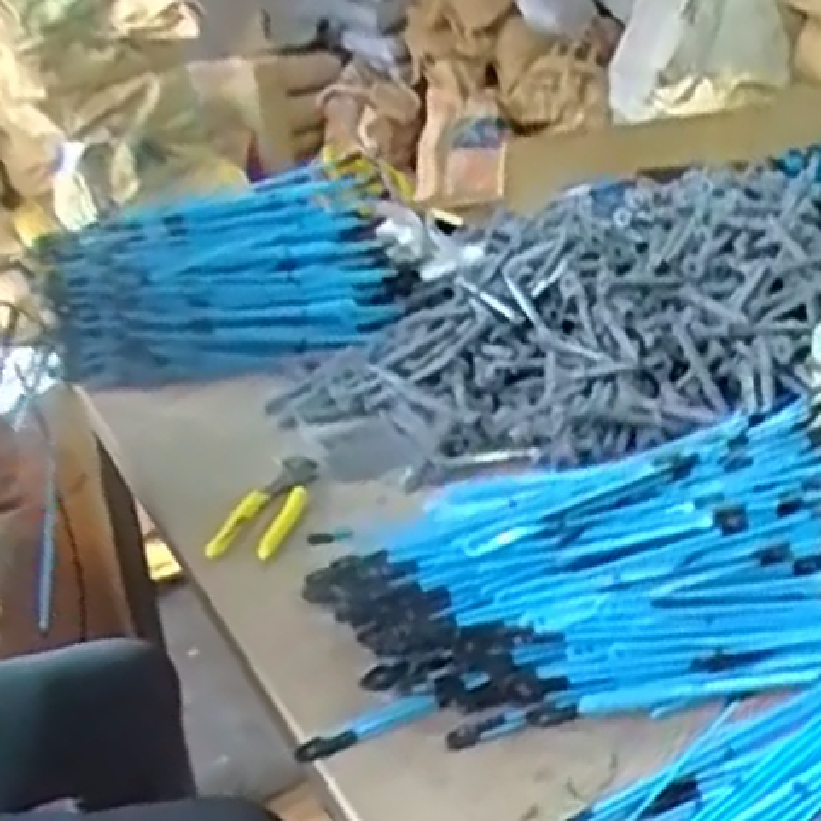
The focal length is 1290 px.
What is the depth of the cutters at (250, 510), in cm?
97.9
